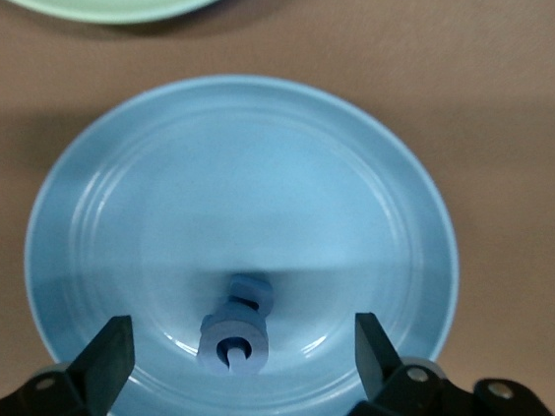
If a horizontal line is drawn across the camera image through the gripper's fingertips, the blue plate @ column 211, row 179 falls above it.
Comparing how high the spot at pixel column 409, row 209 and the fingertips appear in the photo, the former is higher.
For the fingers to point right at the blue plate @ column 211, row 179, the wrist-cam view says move up.
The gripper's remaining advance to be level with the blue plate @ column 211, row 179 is 2 cm.
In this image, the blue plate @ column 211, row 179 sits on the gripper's left.
